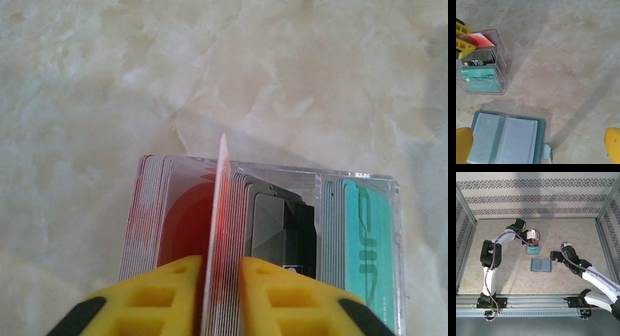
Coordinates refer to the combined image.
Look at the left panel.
gripper-frame in-plane gripper move to the dark card at pixel 277,228 (cm) = 2 right; 0 up
the dark card at pixel 277,228 approach depth from the gripper tips (cm) = 2
